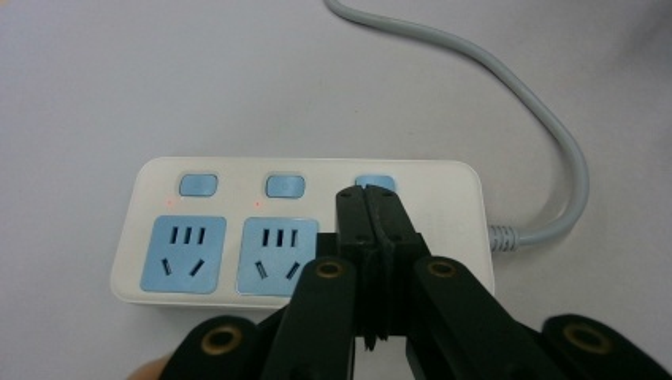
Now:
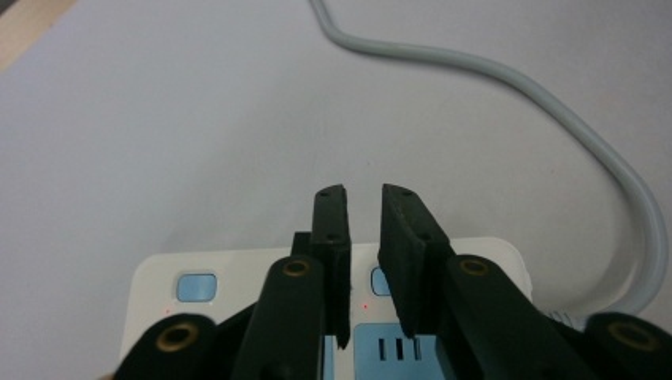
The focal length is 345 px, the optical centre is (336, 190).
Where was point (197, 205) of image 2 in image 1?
[197, 132]
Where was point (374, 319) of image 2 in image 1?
hidden
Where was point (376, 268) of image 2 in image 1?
[360, 178]
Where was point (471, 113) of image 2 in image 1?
[445, 80]
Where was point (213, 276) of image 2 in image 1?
[214, 176]
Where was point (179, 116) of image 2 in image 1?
[186, 57]
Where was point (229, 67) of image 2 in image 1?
[236, 22]
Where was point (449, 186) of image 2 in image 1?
[423, 134]
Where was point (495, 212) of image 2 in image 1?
[459, 157]
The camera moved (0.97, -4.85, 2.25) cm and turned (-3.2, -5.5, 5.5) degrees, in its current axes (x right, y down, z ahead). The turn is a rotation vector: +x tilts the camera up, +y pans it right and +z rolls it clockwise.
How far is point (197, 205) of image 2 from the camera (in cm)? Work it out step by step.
Match in image 1: (197, 132)
Lens distortion: small
With the camera's turn undone = (197, 132) rotated by (3.2, 5.5, -5.5) degrees = (227, 126)
Shift in y = 126 - 205 = -79 px
Pixels from centre = 126 - 190 = -64 px
Depth = (focal length * move down - pixels from centre * move ahead) / shift = (345 * (-4.85) - (-64) * 2.25) / (-79) = (-1673.25 - (-144)) / (-79) = -1529.25 / (-79) = 19.4 cm
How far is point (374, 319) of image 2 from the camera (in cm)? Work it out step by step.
Match in image 1: hidden, so can't triangulate
Depth by eye ~ 13.5 cm
